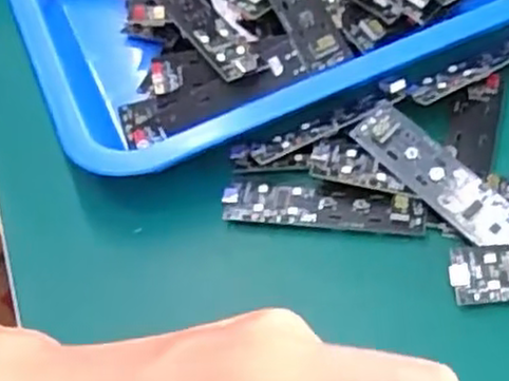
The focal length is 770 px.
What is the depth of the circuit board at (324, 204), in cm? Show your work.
Edge pixels: (222, 199), (427, 215)
Real size ≈ 9.3 cm
Size in the image = √((427 − 222)² + (215 − 199)²) = 206 px
Depth = focal length × real size / size in the image = 770 × 9.3 / 206 = 34.8 cm
